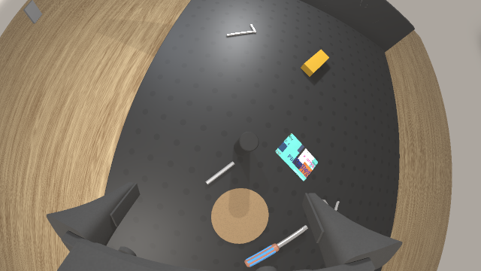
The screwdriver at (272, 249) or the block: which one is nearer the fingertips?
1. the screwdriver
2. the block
1.

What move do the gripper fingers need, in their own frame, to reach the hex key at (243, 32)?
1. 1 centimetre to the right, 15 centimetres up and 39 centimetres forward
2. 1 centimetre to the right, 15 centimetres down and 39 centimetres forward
1.

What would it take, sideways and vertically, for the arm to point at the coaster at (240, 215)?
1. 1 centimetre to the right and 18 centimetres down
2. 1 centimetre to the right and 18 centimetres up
1.

